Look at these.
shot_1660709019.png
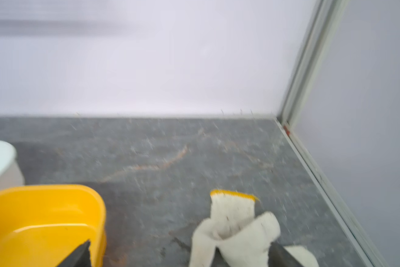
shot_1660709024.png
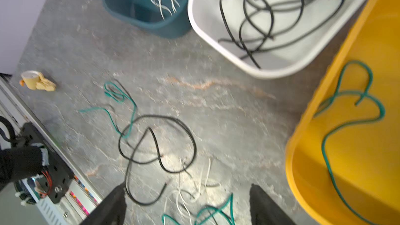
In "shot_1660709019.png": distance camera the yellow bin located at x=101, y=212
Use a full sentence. The camera depth at the yellow bin located at x=101, y=212 is 23.1cm.
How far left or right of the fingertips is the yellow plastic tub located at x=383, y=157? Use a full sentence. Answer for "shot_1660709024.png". Measured sideways from the fingers, the position of the yellow plastic tub located at x=383, y=157 is 22.1cm right.
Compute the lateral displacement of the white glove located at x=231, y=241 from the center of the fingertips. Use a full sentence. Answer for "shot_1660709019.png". The TCP must translate sideways to align with the white glove located at x=231, y=241, by 6.6cm right.
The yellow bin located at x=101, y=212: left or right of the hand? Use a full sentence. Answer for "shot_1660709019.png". To grasp the yellow bin located at x=101, y=212, the jaws have to slide left.
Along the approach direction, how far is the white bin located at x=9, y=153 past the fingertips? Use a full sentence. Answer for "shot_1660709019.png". Only counting the approach direction, the white bin located at x=9, y=153 is forward of the fingertip plane by 20.9cm.
